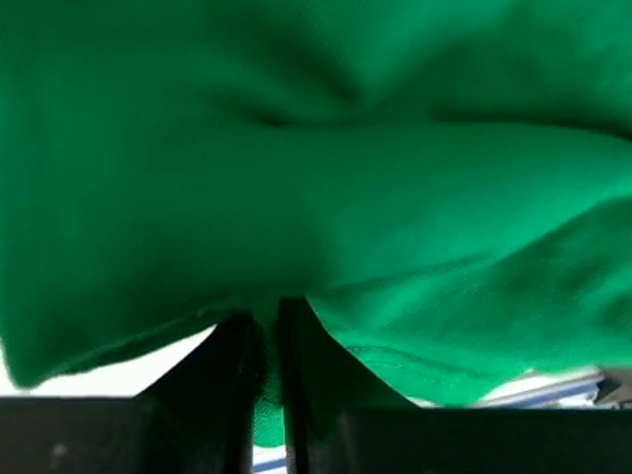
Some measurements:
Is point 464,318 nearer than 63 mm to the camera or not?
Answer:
no
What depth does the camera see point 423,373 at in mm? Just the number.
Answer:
171
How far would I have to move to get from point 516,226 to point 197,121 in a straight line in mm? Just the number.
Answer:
71
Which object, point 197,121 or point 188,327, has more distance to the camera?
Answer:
point 188,327
